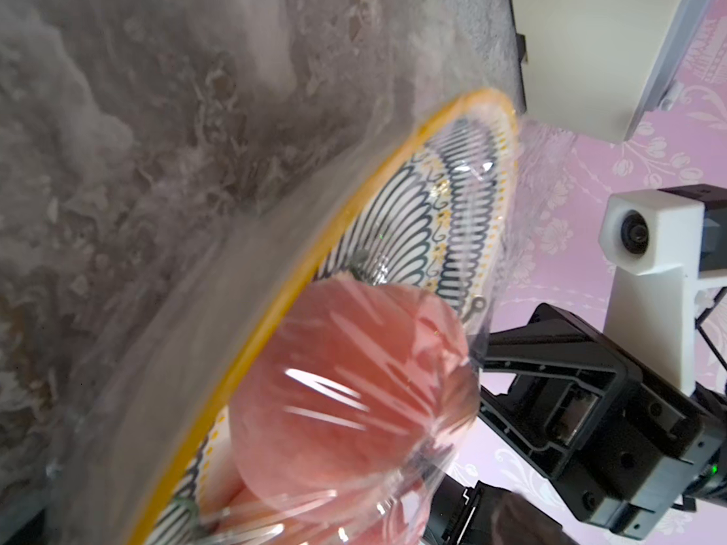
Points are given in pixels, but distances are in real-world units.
straight-line distance pixel column 556, row 481 to pixel column 648, row 407	5.5 cm
depth reading for pixel column 556, row 481	24.3 cm
farther target (pixel column 57, row 538, pixel column 502, row 472)	Pixel column 502, row 472
larger camera distance pixel column 556, row 357 or pixel column 310, row 114	Pixel column 556, row 357
pixel column 648, row 407 z distance from camera	23.0 cm
straight-line distance pixel column 310, row 114 to pixel column 14, row 461	9.4 cm
pixel column 14, row 461 observed depth	7.2 cm
3D distance between pixel column 502, row 472 and pixel column 57, row 538	80.3 cm
